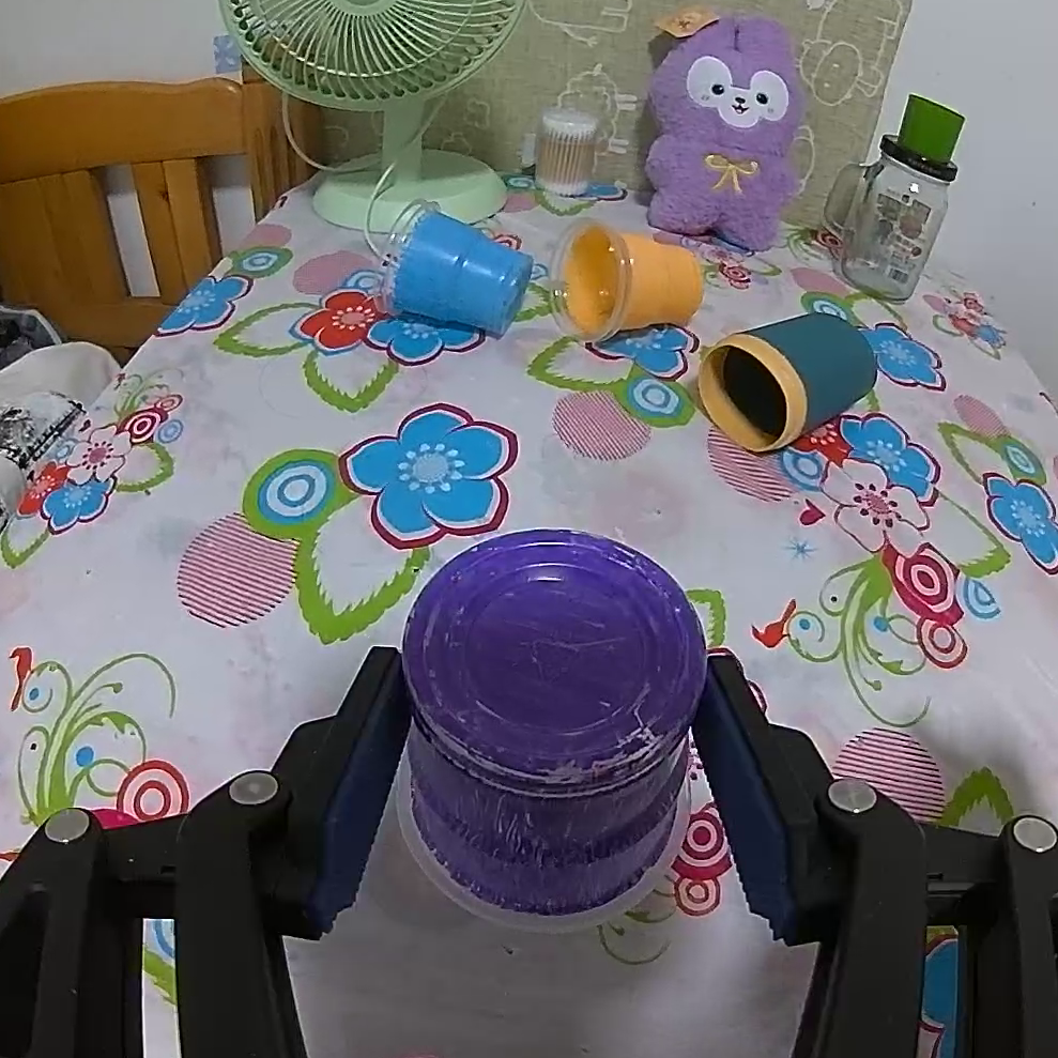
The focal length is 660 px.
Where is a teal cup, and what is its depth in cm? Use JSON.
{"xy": [785, 379], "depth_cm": 31.6}
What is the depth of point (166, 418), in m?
0.324
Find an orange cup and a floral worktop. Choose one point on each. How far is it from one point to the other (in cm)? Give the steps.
Orange cup: pixel (626, 280), depth ≈ 36.3 cm
Floral worktop: pixel (284, 431), depth ≈ 32.8 cm
Gap across the image ≈ 20.5 cm
Depth gap = 36.3 - 32.8 = 3.5 cm
Distance = sqrt(gap across the image^2 + depth gap^2) = sqrt(20.5^2 + 3.5^2) = 20.8 cm
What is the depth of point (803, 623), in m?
0.278
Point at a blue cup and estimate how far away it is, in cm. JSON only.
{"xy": [455, 272], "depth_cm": 36.7}
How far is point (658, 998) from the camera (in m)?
0.166
